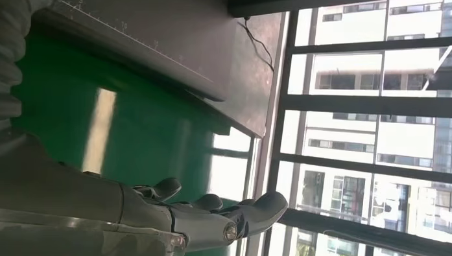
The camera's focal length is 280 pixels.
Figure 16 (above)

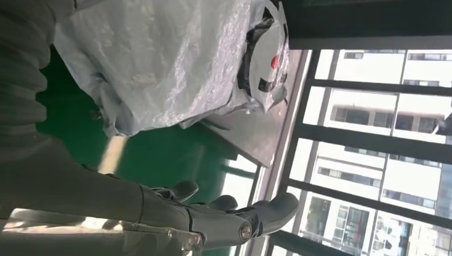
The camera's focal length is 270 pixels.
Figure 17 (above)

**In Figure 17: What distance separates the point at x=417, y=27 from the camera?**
0.303 metres

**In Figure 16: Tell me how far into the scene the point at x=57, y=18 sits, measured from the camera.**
0.213 metres

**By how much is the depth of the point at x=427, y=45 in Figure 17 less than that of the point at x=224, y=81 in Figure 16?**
0.145 metres

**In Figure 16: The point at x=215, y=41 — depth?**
0.416 metres

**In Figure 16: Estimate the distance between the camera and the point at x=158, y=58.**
0.311 metres

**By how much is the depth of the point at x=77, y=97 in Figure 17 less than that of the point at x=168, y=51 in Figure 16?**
0.060 metres

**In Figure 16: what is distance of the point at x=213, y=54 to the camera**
0.415 metres

